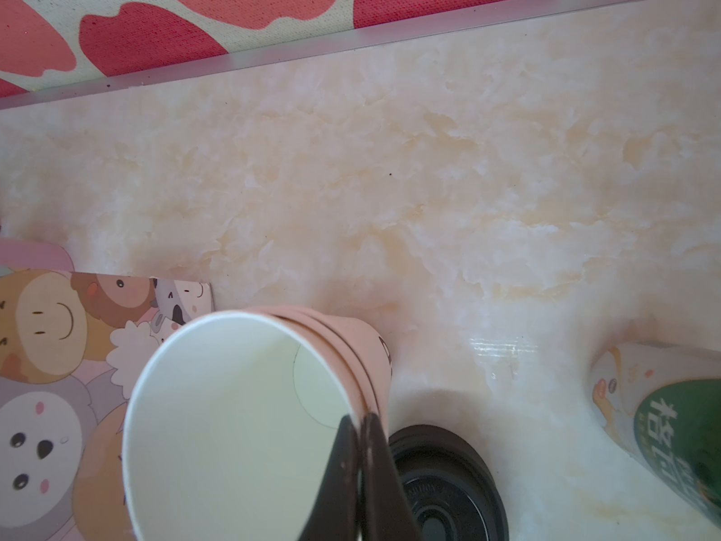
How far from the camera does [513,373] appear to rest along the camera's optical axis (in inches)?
8.47

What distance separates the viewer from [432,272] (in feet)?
0.772

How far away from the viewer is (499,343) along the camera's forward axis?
0.219m

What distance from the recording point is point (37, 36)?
1.081 ft

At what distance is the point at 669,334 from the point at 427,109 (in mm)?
221

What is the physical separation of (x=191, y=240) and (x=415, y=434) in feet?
0.852

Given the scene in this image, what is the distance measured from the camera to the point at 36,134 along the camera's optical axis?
0.377 metres

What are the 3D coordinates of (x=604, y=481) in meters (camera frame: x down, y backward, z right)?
(0.124, -0.197, 0.153)

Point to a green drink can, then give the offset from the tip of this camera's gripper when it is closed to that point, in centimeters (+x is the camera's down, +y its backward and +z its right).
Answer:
(708, 431), offset (0.6, -1.2, 12.2)

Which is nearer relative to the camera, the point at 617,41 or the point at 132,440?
the point at 132,440

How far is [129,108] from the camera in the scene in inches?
13.31

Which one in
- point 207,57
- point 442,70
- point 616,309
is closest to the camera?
point 616,309

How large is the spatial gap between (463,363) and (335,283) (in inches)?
4.47

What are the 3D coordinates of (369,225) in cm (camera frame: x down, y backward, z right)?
(-3.6, -25.2, 0.8)

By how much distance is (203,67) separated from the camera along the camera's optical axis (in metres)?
0.333

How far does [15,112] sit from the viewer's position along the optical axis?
393 mm

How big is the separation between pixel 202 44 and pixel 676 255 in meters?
0.462

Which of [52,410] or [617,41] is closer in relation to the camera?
[52,410]
